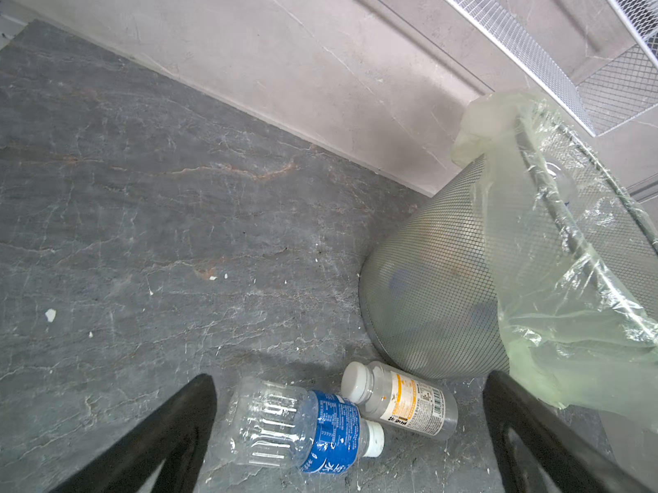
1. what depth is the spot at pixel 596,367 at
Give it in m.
about 0.185 meters
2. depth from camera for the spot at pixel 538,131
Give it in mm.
about 286 millimeters
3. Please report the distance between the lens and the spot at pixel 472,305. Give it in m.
about 0.257 meters
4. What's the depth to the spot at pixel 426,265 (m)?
about 0.302 meters
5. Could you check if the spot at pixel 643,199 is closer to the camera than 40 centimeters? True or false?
false
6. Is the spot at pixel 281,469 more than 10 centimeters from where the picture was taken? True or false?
true
